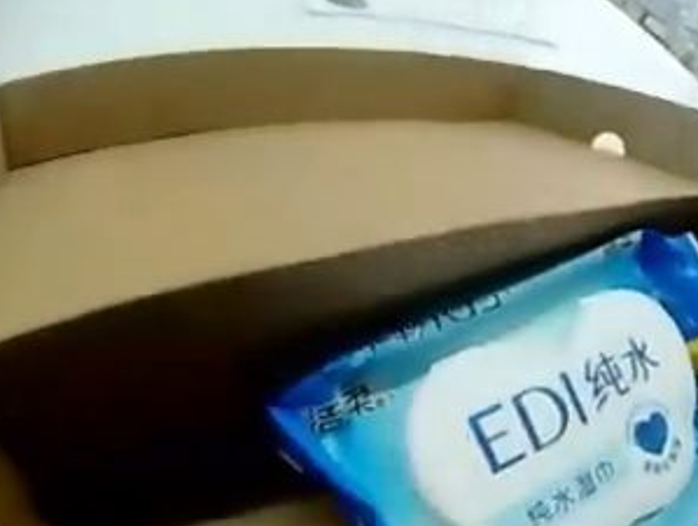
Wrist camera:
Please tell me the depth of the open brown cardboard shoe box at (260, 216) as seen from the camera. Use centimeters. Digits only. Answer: 11.7
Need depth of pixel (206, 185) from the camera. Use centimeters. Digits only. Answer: 14.1
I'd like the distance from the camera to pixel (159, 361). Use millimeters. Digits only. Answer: 97
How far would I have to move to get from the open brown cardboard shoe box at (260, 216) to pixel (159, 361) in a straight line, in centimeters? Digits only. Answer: 4.2
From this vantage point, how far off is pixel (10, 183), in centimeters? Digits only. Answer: 15.8
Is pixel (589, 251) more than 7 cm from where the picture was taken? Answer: Yes.
